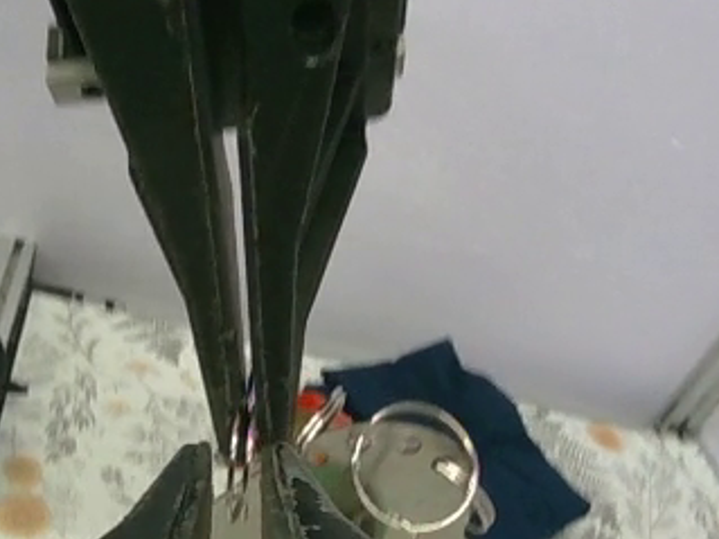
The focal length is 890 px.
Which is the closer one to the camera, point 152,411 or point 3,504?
point 3,504

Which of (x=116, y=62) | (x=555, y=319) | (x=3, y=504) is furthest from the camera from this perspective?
(x=555, y=319)

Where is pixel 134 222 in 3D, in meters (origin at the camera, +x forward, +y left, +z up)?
(0.817, 0.212, 0.045)

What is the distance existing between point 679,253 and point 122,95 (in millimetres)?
850

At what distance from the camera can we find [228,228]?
6.17 inches

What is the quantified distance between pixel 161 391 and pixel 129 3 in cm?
61.2

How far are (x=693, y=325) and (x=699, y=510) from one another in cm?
19.9

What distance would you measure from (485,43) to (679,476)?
0.47m

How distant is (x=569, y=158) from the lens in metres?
0.84

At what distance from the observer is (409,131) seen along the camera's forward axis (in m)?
0.81

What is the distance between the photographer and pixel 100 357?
2.366 feet

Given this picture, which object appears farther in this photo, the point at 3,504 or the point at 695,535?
the point at 695,535

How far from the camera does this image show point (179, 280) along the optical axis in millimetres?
156

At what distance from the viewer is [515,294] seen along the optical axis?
918 millimetres

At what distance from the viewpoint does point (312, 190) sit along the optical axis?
0.16 meters

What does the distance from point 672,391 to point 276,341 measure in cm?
94.4

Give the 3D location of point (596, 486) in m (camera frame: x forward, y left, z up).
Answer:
(0.842, -0.219, -0.203)

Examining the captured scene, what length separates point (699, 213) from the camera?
896 mm

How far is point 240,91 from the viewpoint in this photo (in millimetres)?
149

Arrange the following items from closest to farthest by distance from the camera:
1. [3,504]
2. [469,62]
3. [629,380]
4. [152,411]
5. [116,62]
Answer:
1. [116,62]
2. [3,504]
3. [152,411]
4. [469,62]
5. [629,380]

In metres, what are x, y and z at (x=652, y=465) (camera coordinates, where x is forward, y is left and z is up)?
(0.909, -0.290, -0.197)

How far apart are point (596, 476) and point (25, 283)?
559mm

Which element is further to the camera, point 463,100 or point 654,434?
point 654,434
